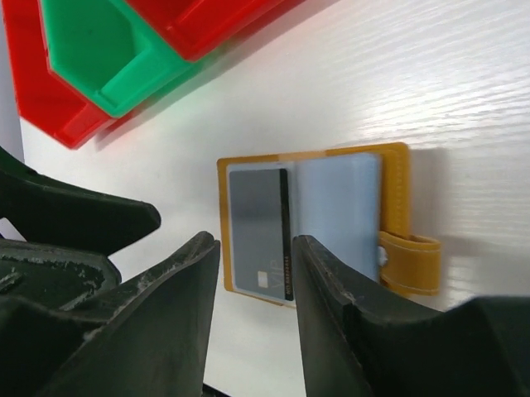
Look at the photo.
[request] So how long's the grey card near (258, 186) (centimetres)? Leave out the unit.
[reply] 8.8
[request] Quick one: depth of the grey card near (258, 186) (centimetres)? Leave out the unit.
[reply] 24.2
